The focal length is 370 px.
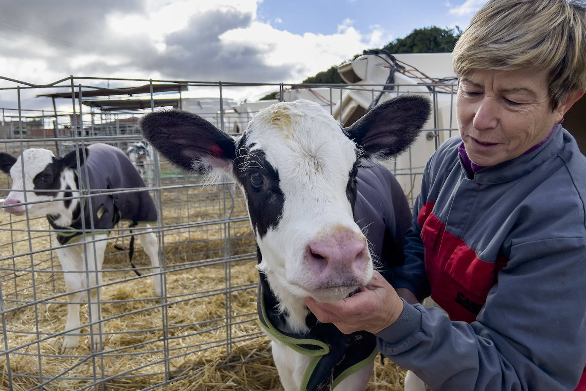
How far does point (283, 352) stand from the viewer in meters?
1.80

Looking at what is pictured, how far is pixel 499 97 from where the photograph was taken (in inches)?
51.1

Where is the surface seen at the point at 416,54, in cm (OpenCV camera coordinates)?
(250, -287, 746)

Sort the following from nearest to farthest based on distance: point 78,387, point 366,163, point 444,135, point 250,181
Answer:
1. point 250,181
2. point 366,163
3. point 78,387
4. point 444,135

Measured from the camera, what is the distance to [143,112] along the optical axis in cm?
206

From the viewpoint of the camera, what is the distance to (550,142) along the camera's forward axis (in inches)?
53.6

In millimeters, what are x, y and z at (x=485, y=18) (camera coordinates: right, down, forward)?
(718, -662, 1370)

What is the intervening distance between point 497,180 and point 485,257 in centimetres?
31

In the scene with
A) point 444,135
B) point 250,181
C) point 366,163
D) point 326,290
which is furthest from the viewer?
point 444,135

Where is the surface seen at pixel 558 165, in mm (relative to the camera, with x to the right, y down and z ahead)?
(952, -106, 1315)

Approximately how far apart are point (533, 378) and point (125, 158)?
15.6ft

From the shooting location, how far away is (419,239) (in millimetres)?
1990

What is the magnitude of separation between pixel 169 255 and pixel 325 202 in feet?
17.3

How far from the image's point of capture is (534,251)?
119cm

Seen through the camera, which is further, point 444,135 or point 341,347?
point 444,135

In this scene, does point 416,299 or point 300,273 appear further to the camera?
point 416,299

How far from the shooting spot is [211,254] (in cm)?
615

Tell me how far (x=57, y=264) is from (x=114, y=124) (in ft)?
13.3

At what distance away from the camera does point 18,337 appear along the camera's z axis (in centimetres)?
361

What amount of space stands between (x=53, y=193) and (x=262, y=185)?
3212 millimetres

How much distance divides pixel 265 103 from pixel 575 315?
11.0 meters

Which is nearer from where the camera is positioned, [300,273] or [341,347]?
[300,273]

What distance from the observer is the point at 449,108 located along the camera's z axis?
4.47 meters
